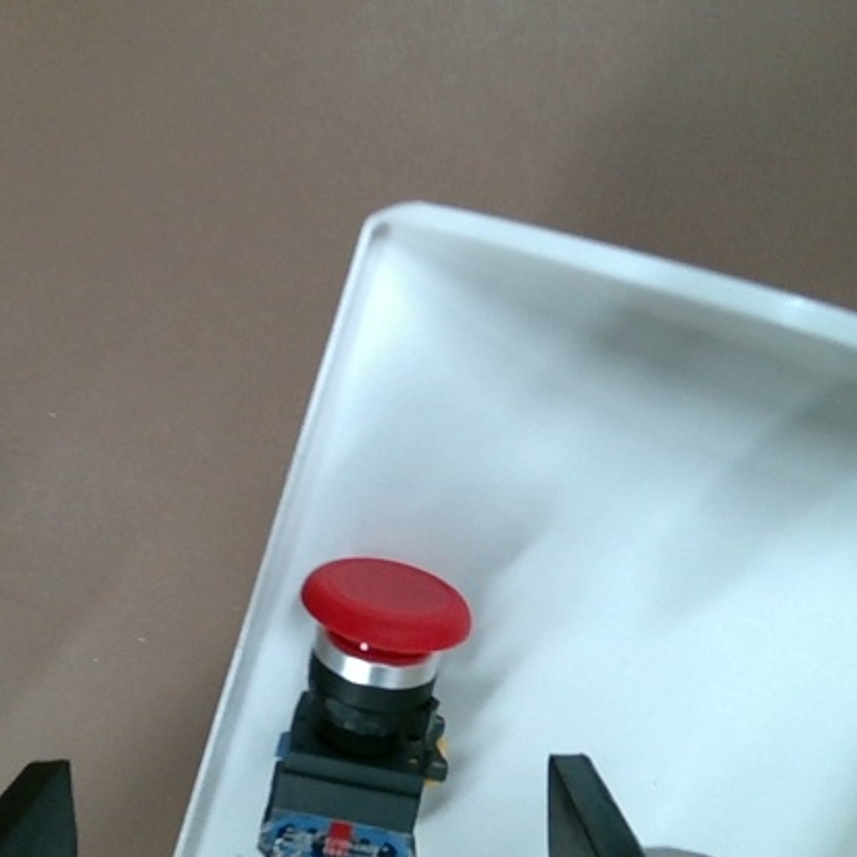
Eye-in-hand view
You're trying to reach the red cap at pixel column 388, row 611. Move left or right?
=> right
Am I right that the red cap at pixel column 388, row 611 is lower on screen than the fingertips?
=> no
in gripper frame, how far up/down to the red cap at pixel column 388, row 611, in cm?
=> up 2.9
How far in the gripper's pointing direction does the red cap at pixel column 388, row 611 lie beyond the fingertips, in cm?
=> 1.7
